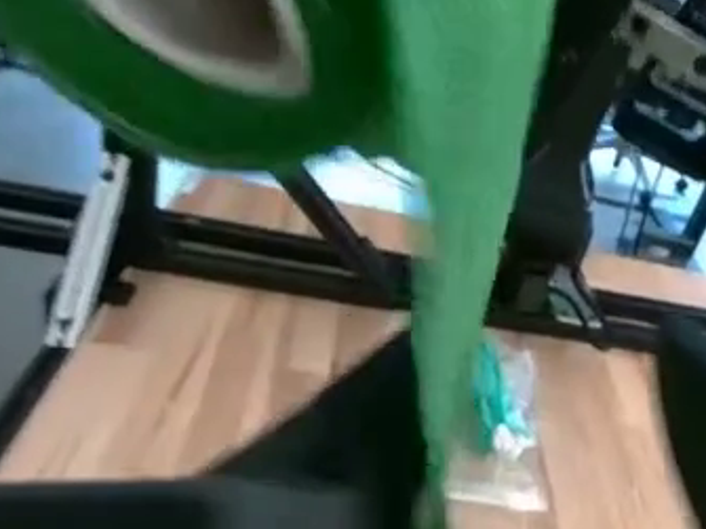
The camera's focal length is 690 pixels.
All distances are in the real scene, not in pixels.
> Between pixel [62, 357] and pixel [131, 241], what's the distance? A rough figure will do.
around 115mm
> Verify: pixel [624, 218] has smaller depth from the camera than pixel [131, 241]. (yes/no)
no
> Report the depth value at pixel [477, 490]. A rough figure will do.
around 488mm
